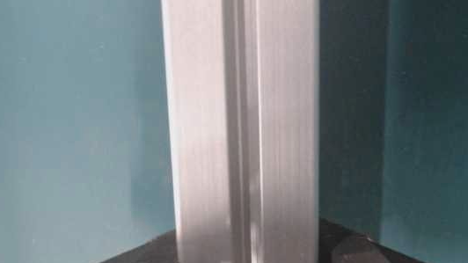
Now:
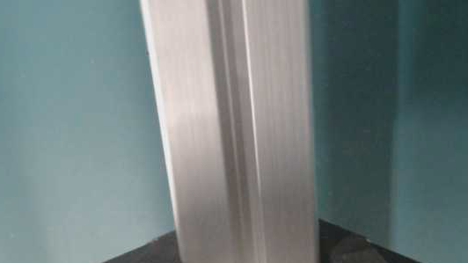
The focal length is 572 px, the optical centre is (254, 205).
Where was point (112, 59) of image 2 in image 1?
[120, 32]
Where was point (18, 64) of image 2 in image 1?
[15, 31]
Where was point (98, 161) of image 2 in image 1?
[92, 149]
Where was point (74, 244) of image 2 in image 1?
[55, 247]
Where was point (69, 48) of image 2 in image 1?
[73, 17]
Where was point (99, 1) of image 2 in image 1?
out of view
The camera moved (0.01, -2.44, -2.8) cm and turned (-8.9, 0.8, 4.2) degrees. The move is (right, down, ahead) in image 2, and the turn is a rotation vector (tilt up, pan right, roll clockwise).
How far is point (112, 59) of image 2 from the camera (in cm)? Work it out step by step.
Same point in image 1: (120, 32)
Lens distortion: small
Without the rotation = (120, 32) rotated by (8.9, -0.8, -4.2) degrees = (87, -60)
Parallax in y = -60 - 59 = -119 px
Pixels from centre = -60 - 205 = -265 px
Depth = (focal length · move down - pixels from centre · move ahead) / parallax = (572 · (-2.44) - (-265) · (-2.8)) / (-119) = (-1395.68 - 742) / (-119) = -2137.68 / (-119) = 18.0 cm
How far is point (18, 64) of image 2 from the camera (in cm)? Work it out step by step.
Same point in image 1: (15, 31)
Lens distortion: small
Without the rotation = (15, 31) rotated by (8.9, -0.8, -4.2) degrees = (-26, -53)
Parallax in y = -53 - 64 = -117 px
Pixels from centre = -53 - 205 = -258 px
Depth = (focal length · move down - pixels from centre · move ahead) / parallax = (572 · (-2.44) - (-258) · (-2.8)) / (-117) = (-1395.68 - 722.4) / (-117) = -2118.08 / (-117) = 18.1 cm
